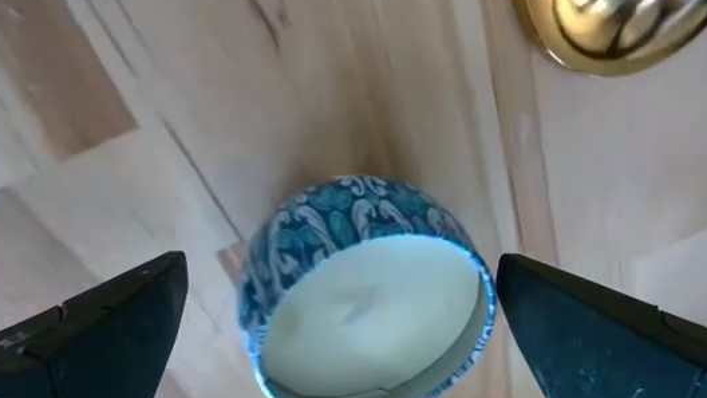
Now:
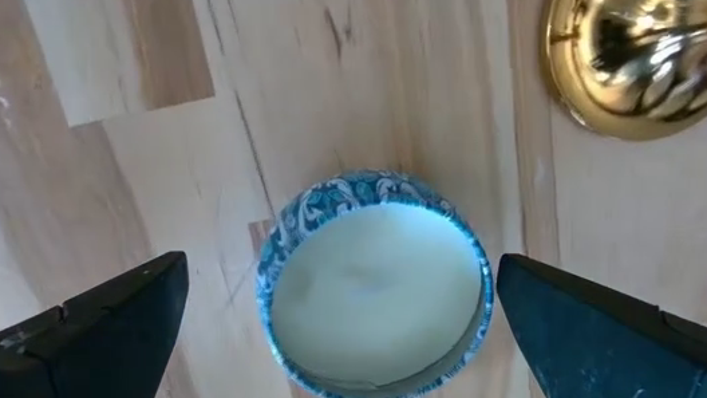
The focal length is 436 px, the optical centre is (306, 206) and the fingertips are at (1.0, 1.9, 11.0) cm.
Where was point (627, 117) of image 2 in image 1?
[606, 59]
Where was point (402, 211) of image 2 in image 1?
[388, 242]
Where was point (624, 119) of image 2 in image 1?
[604, 61]
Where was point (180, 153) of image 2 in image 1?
[115, 198]
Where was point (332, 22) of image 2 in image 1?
[261, 8]
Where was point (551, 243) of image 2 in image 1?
[541, 199]
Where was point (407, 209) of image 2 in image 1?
[394, 240]
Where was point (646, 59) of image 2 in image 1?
out of view
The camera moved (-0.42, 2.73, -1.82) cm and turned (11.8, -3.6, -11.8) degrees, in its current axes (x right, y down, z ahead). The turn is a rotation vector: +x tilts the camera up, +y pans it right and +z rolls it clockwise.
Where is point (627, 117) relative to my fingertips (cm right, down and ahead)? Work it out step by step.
Same point in image 1: (606, 59)
Lens distortion: small
Corrected for the turn = (606, 59) rotated by (-11.8, 3.6, 11.8) degrees = (652, 216)
Shift in y = 216 - 117 = 99 px
Pixels from centre = 216 - 206 = 10 px
Depth = (focal length * move down - pixels from centre * move ahead) / shift = (436 * 2.73 - 10 * (-1.82)) / 99 = (1190.28 - (-18.2)) / 99 = 1208.48 / 99 = 12.2 cm
Right of the camera = (x - centre x) * depth / focal length = (627 - 306) * 12.2 / 436 = 9.0 cm
Down from the camera = (y - centre y) * depth / focal length = (117 - 206) * 12.2 / 436 = -2.5 cm
From the fingertips = (right, down, depth) - fingertips = (9.0, -2.5, 12.2) - (1.0, 1.9, 11.0) = (8.0, -4.4, 1.2) cm
Is that point where the fingertips would close? no
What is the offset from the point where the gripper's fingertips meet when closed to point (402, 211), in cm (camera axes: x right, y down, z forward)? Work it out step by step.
Same point in image 1: (388, 242)
Lens distortion: small
Corrected for the turn = (388, 242) rotated by (-11.8, 3.6, 11.8) degrees = (402, 356)
Shift in y = 356 - 211 = 145 px
Pixels from centre = 356 - 206 = 150 px
Depth = (focal length * move down - pixels from centre * move ahead) / shift = (436 * 2.73 - 150 * (-1.82)) / 145 = (1190.28 - (-273)) / 145 = 1463.28 / 145 = 10.1 cm
Right of the camera = (x - centre x) * depth / focal length = (402 - 306) * 10.1 / 436 = 2.2 cm
Down from the camera = (y - centre y) * depth / focal length = (211 - 206) * 10.1 / 436 = 0.1 cm
From the fingertips = (right, down, depth) - fingertips = (2.2, 0.1, 10.1) - (1.0, 1.9, 11.0) = (1.2, -1.8, -0.9) cm
Is that point where the fingertips would close? no
